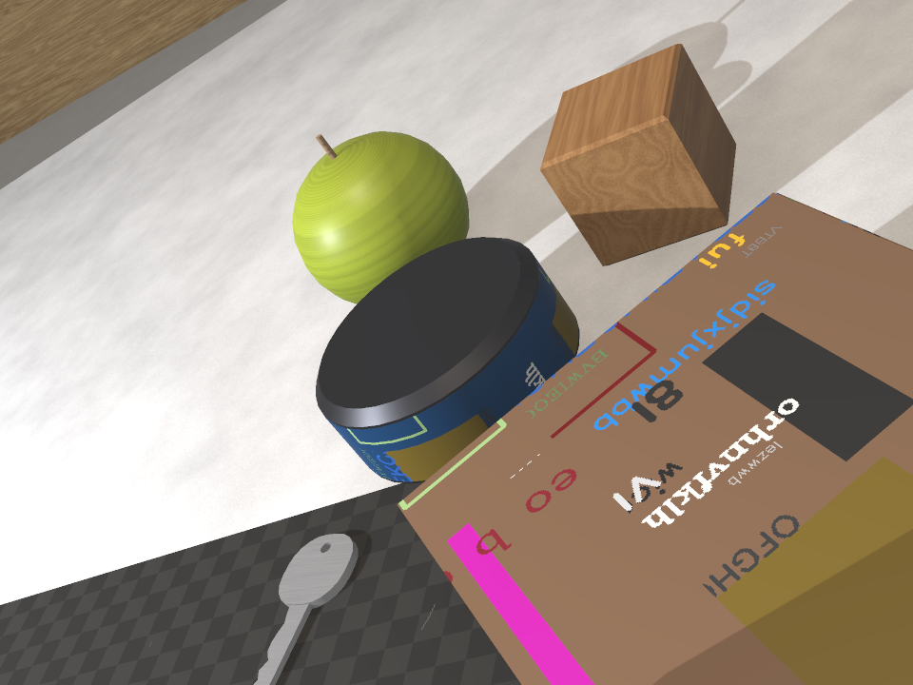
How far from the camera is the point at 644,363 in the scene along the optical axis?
332mm

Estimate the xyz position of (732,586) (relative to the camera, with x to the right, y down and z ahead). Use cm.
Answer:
(5.7, 5.0, 26.1)

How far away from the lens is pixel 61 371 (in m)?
0.653

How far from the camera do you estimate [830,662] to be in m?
0.235

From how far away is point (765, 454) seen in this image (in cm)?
28.3

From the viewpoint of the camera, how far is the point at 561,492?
1.026 ft

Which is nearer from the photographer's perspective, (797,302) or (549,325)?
(797,302)

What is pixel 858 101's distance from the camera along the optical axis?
1.394 feet

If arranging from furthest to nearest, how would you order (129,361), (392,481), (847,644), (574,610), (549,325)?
(129,361)
(392,481)
(549,325)
(574,610)
(847,644)

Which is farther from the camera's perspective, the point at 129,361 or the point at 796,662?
the point at 129,361

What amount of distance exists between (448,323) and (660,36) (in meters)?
0.219

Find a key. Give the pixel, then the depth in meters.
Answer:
[307,593], 0.388 meters

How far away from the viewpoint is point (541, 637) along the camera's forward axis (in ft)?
0.920

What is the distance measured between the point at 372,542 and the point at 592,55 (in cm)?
27.6

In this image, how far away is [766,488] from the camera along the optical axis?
0.276 metres

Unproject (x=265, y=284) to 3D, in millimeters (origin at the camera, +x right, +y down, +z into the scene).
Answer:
(-89, -27, 588)

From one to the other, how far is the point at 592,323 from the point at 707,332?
92 mm

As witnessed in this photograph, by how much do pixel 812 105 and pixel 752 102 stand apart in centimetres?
2.9
